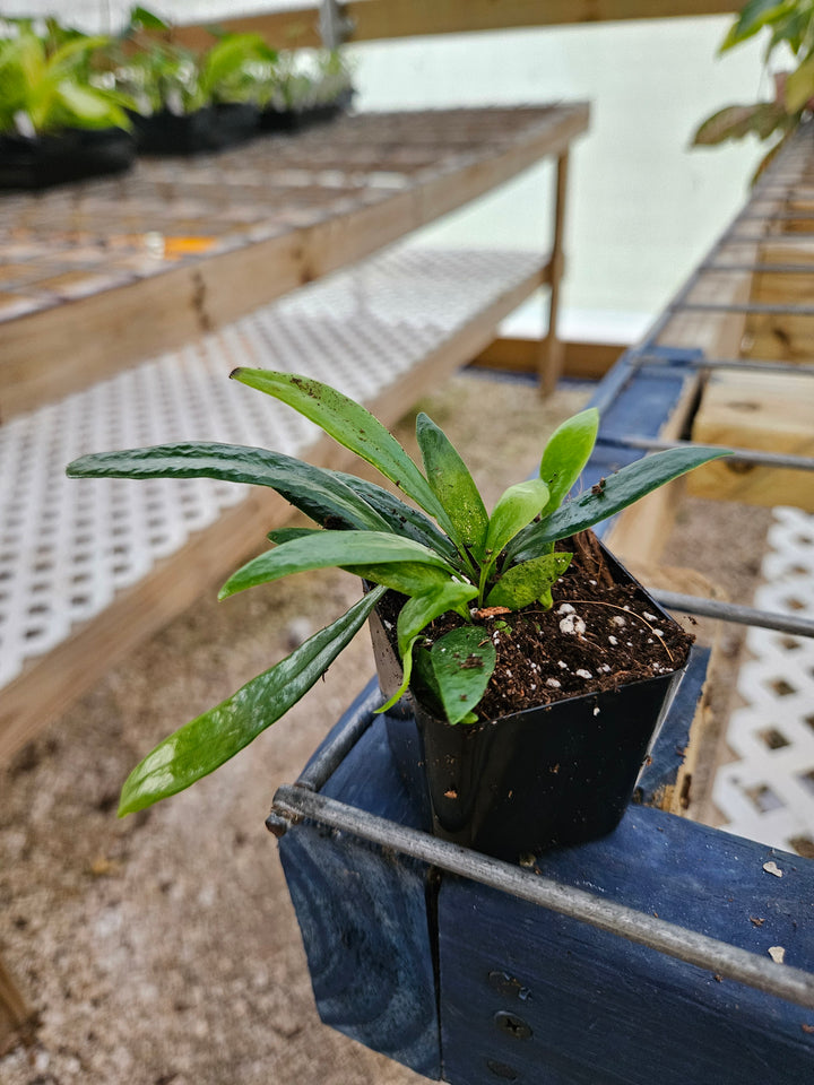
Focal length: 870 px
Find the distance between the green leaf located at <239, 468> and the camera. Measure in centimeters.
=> 24.1 centimeters
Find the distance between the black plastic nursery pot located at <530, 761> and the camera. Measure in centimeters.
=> 25.2 centimeters
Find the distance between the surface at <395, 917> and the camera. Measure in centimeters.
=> 28.5 centimeters
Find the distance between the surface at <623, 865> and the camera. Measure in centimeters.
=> 27.9 centimeters
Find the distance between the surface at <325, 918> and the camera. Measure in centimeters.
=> 30.1 centimeters
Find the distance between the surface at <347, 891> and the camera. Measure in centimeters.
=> 28.8 centimeters
